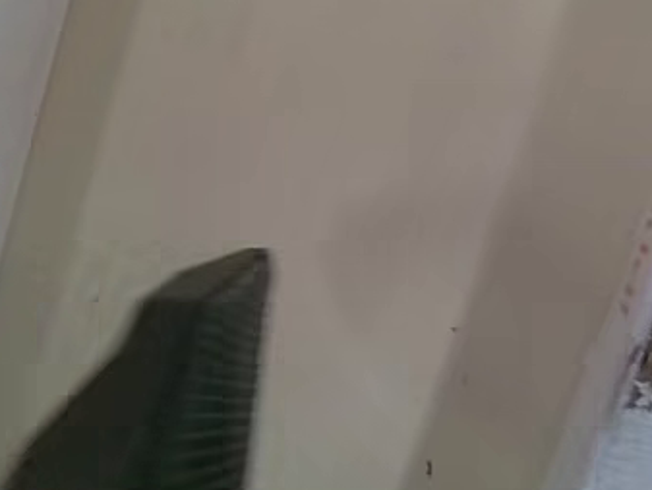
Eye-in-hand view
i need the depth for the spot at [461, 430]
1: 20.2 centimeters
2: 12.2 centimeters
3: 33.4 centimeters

2: 12.2 centimeters

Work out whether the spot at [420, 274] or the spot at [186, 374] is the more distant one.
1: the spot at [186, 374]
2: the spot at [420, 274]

2: the spot at [420, 274]

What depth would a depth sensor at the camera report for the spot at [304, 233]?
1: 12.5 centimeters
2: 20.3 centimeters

1: 12.5 centimeters

